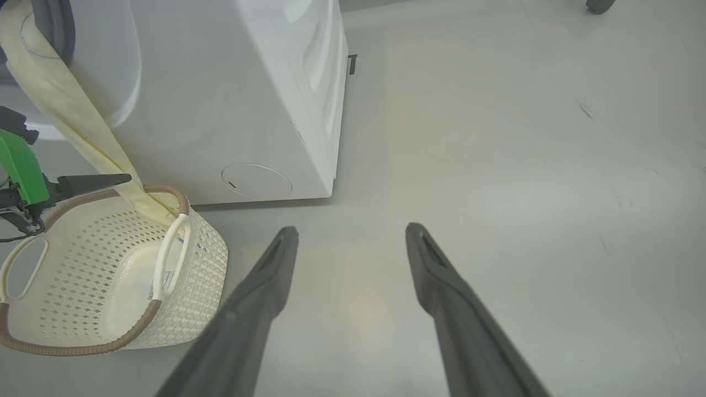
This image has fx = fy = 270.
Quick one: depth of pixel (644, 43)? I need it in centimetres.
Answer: Maybe 54.3 cm.
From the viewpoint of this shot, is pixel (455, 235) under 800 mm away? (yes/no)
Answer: yes
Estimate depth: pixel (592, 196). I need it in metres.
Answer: Close to 0.411 m.
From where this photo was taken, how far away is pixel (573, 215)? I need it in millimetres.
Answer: I'd estimate 402 mm.
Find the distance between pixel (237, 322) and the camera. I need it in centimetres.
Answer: 6.5 cm, roughly.
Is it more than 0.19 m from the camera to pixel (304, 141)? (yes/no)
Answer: yes
